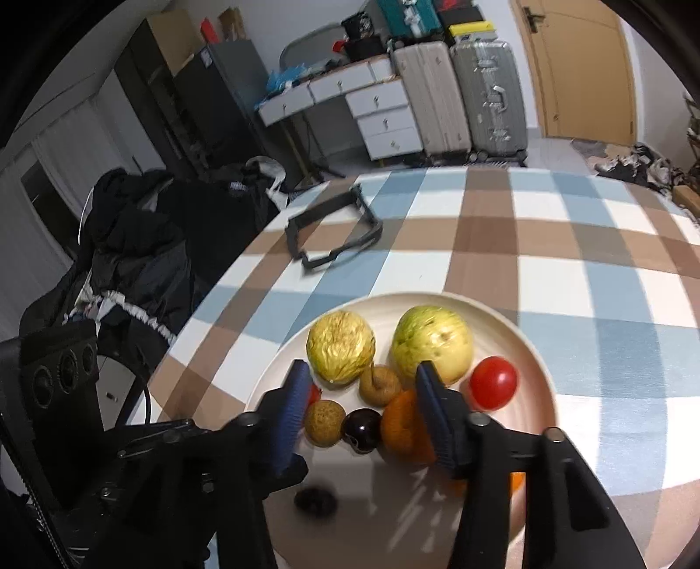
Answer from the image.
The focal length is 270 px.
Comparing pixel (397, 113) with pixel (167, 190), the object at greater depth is pixel (397, 113).
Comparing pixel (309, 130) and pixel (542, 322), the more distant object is pixel (309, 130).
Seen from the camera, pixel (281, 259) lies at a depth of 34.5 centimetres.
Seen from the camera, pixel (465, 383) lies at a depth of 15.5 centimetres.
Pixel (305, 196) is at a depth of 48.1 centimetres.
